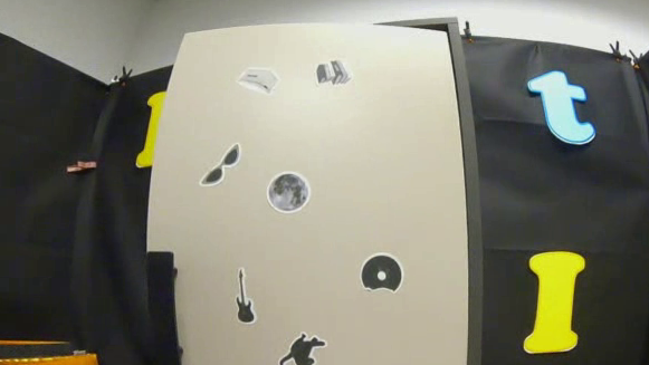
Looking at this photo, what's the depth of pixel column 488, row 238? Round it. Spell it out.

Eighty-two centimetres

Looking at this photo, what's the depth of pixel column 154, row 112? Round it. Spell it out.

One hundred fifteen centimetres

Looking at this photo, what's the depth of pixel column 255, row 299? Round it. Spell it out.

Thirty-eight centimetres

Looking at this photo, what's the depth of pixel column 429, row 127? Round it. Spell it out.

Forty centimetres

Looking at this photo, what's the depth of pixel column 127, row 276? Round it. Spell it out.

One hundred centimetres

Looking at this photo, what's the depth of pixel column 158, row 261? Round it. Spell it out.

Thirty-nine centimetres

